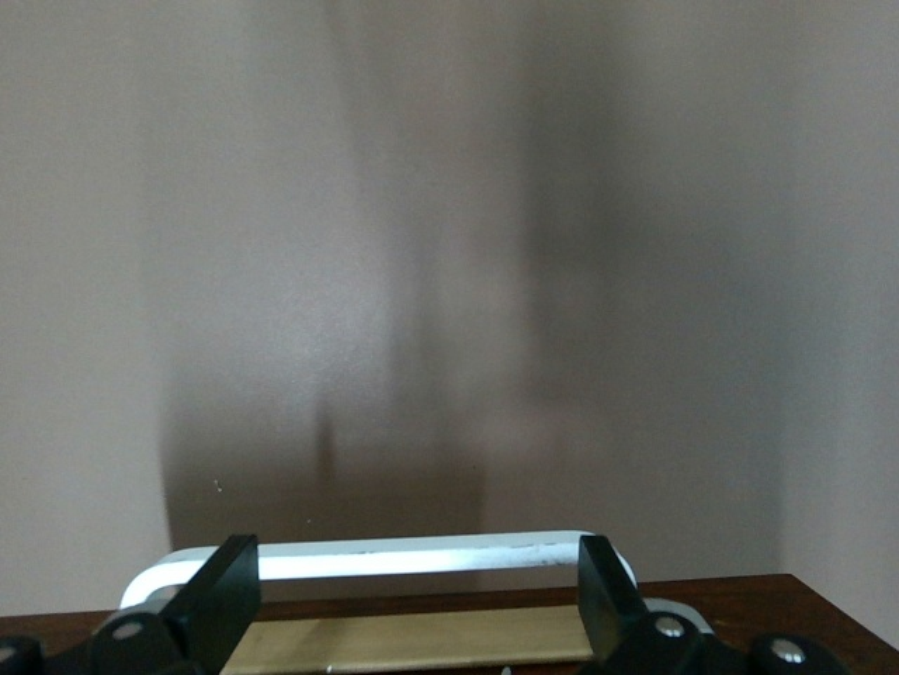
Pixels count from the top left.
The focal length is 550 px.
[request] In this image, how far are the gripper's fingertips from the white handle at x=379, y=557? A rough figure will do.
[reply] Right now, the white handle at x=379, y=557 is 2 centimetres from the gripper tips.
